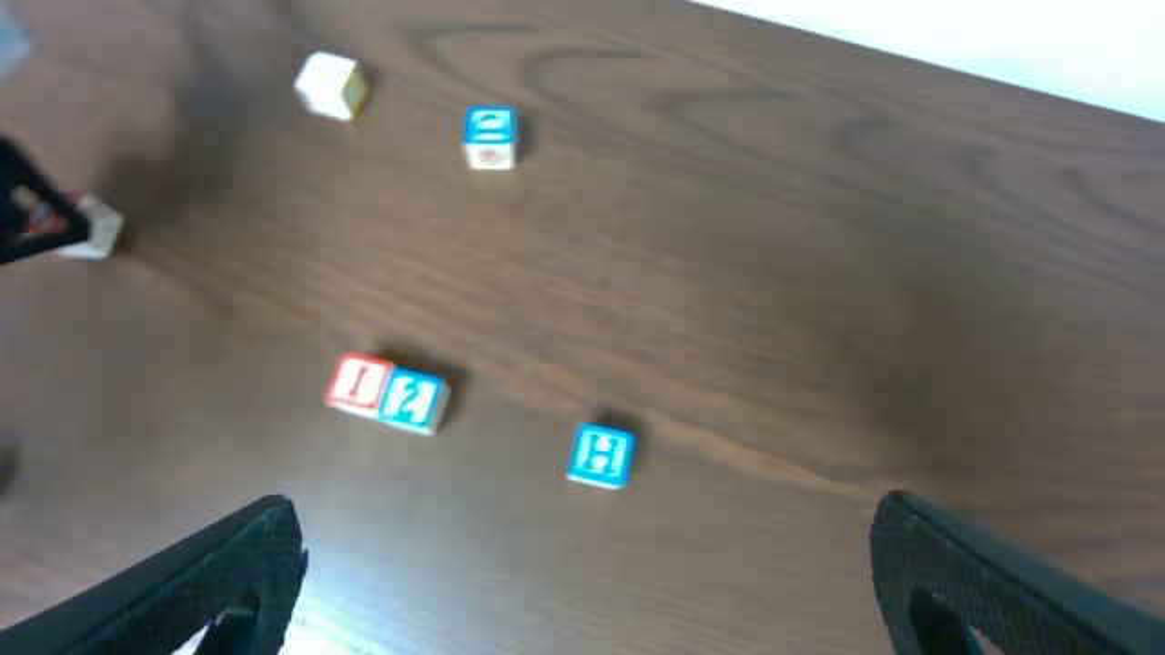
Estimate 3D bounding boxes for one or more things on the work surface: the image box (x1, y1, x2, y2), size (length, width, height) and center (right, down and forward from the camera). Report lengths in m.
white wooden cube: [462, 106, 519, 169]; [0.034, 0.032, 0.032]; [-0.061, -0.128, 0.404] m
white wooden cube: [295, 53, 368, 120]; [0.037, 0.032, 0.032]; [-0.175, -0.167, 0.412] m

